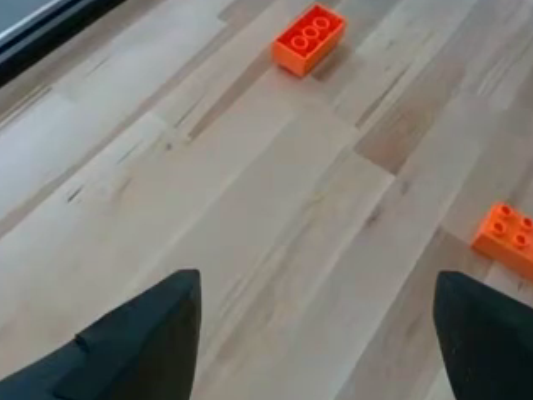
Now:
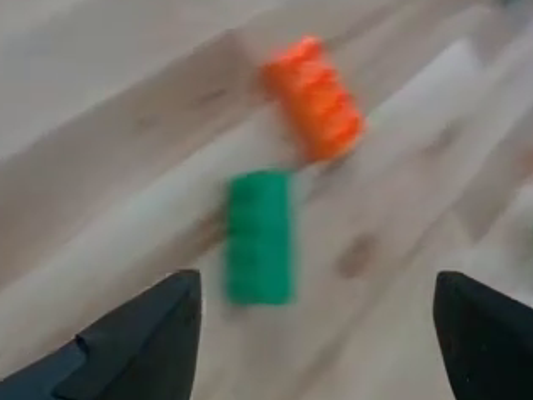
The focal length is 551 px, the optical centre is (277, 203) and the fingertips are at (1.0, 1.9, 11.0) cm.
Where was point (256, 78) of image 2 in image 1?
[473, 252]
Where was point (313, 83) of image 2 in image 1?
[518, 234]
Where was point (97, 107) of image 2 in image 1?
[377, 330]
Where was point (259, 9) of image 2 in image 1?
[448, 202]
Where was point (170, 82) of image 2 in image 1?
[415, 287]
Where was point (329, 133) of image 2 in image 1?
out of view
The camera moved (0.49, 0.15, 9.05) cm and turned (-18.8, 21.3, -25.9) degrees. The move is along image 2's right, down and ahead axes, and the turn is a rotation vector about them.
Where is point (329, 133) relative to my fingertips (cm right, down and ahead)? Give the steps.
Same point in image 1: out of view, so can't triangulate
Depth ≈ 30.3 cm
Right of the camera = (x - centre x) · depth / focal length = (329 - 277) · 30.3 / 551 = 2.9 cm
Down from the camera = (y - centre y) · depth / focal length = (133 - 203) · 30.3 / 551 = -3.8 cm
From the fingertips = (right, down, depth) - fingertips = (2.9, -3.8, 30.3) - (1.0, 1.9, 11.0) = (1.9, -5.7, 19.3) cm
Would closing now pinch that exact spot? no
